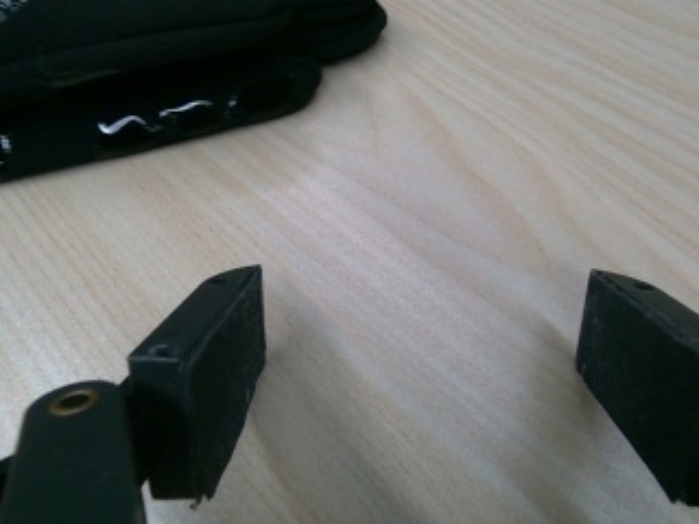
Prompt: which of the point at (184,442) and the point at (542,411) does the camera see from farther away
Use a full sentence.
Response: Of the pair the point at (184,442) and the point at (542,411), the one farther out is the point at (542,411).

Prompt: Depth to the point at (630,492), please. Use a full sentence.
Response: The distance between the lens and the point at (630,492) is 9.3 cm.

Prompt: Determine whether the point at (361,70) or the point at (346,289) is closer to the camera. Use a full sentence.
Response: Of the point at (361,70) and the point at (346,289), the one in front from the camera's view is the point at (346,289).

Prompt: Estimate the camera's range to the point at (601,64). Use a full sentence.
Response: The depth of the point at (601,64) is 15.1 cm.

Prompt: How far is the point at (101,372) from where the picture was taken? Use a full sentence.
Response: The point at (101,372) lies at roughly 10.8 cm from the camera.

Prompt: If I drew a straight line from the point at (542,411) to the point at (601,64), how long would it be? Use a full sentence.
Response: Taking depth into account, the point at (542,411) and the point at (601,64) are 11.7 cm apart.

